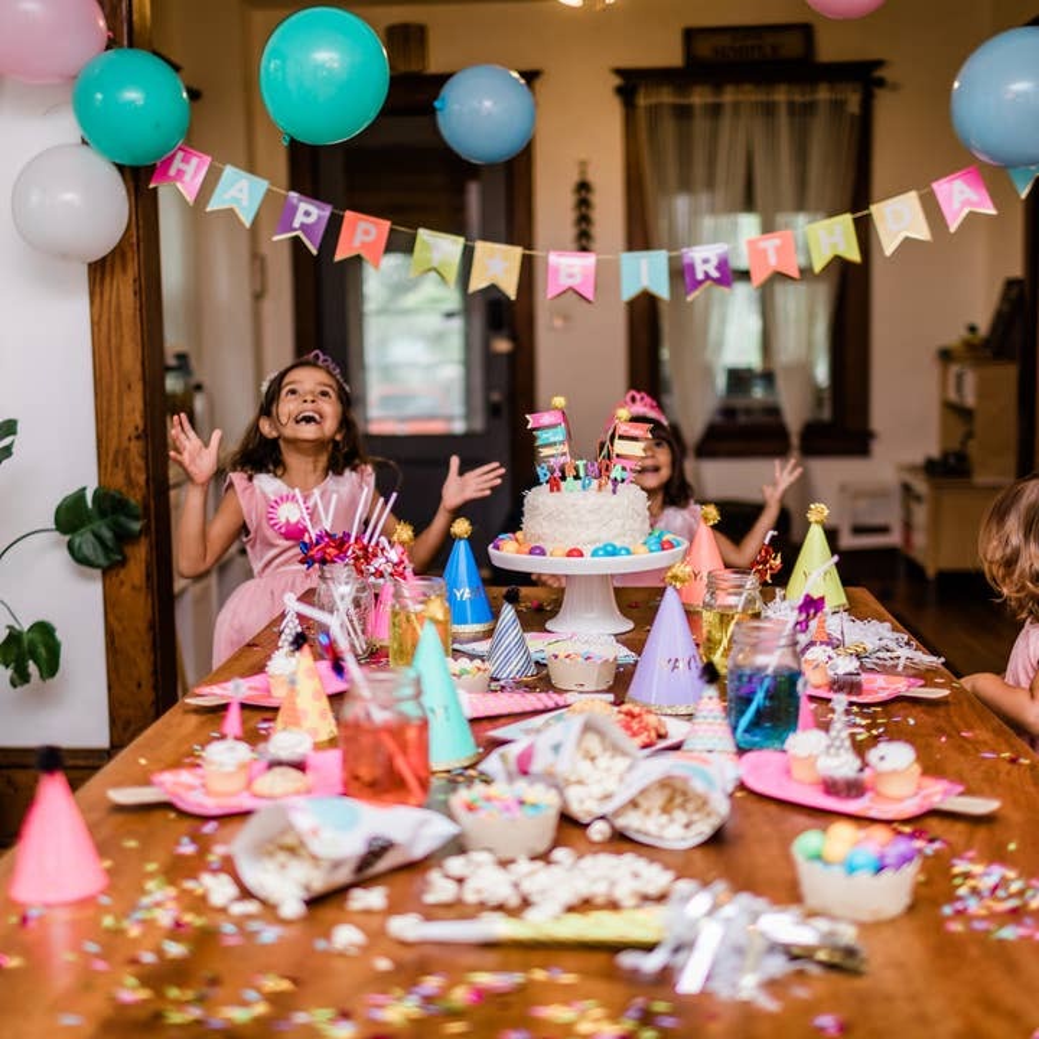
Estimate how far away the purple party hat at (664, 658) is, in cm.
196.5
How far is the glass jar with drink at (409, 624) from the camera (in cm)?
209.6
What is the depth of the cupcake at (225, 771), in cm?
159.1
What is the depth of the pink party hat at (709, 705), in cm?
170.7
